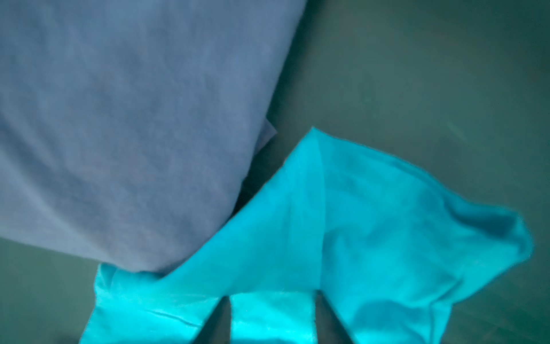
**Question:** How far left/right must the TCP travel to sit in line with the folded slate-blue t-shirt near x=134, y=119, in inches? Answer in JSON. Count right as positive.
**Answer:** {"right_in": -1.9}

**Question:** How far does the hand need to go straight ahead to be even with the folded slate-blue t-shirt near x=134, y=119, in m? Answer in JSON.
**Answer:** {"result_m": 0.011}

